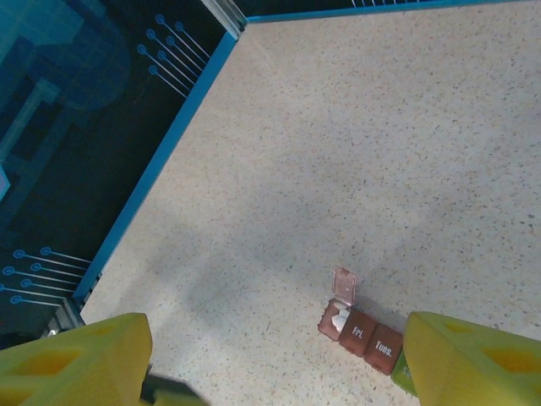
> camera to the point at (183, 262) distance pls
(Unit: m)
0.544 metres from the camera.
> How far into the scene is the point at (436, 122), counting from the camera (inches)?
It's roughly 15.3 inches from the lens.
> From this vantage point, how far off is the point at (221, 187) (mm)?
Somewhere near 562 millimetres.
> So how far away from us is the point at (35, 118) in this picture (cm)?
57.8 centimetres.
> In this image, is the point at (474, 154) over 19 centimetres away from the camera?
Yes.
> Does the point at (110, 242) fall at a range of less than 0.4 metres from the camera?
No.
